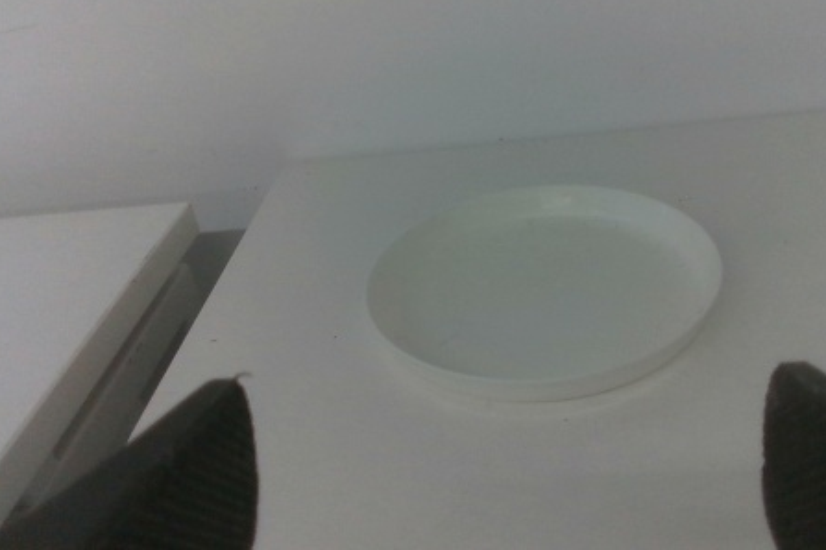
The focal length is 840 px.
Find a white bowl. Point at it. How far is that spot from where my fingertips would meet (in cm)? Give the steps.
Where the fingertips would meet: pixel (509, 436), depth ~ 11.9 cm
White bowl: pixel (542, 294), depth ~ 44.5 cm
Forward = object depth - fingertip depth = 44.5 - 11.9 = 32.6 cm
Right of the fingertips ~ 2.8 cm
Down from the fingertips ~ 0.9 cm
Distance = sqrt(forward**2 + right**2 + down**2) = sqrt(32.6**2 + 2.8**2 + 0.9**2) = 32.7 cm
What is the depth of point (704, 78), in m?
0.601
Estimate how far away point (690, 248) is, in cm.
45.1
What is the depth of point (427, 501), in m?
0.333
